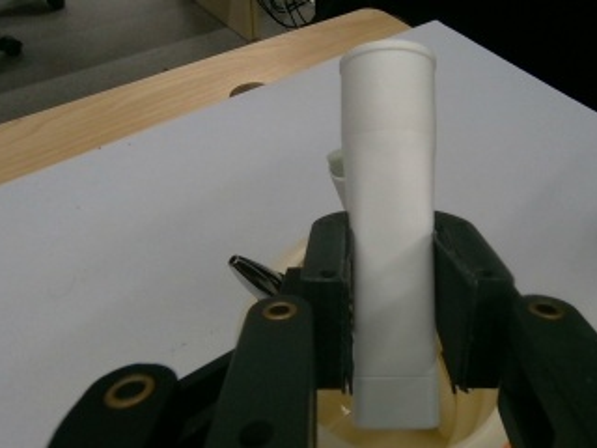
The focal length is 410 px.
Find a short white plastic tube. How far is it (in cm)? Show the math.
Location: (387, 68)
Opposite edges: (353, 234), (431, 233)
Size in the image = sqrt((431 - 353)^2 + (234 - 233)^2) = 78 px
True size: about 1.6 cm
Depth = focal length * true size / size in the image = 410 * 1.6 / 78 = 8.4 cm
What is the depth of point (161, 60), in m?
1.408
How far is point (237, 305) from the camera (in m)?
0.239
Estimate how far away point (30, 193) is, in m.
0.270
